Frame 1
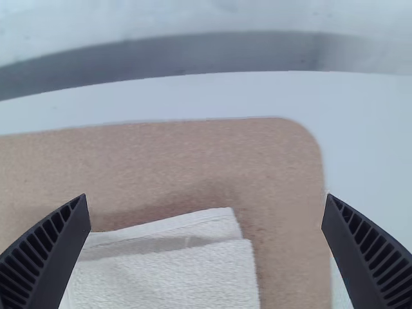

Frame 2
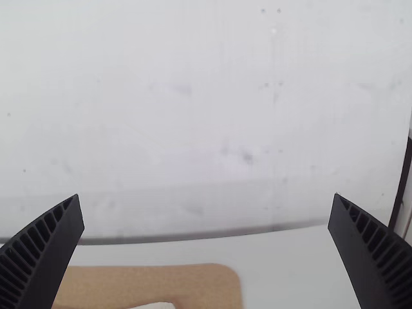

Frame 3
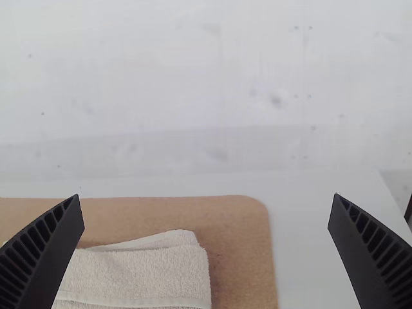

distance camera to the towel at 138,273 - 326 mm
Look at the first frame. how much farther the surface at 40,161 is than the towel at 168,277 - 79 mm
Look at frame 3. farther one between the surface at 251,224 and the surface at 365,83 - the surface at 365,83
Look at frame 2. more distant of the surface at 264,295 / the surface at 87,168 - the surface at 87,168
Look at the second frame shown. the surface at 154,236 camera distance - 869 mm
